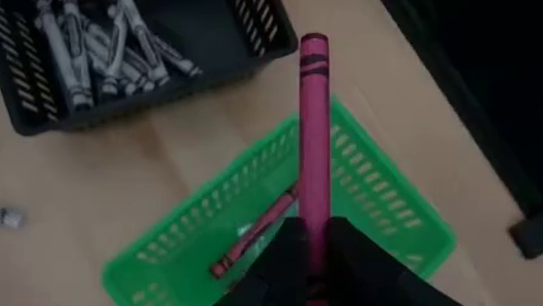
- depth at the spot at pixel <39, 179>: 24.8 cm
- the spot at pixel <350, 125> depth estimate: 22.5 cm
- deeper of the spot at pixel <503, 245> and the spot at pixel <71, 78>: The spot at pixel <503, 245>
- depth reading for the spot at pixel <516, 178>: 29.5 cm
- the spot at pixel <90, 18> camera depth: 27.0 cm
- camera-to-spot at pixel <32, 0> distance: 25.6 cm
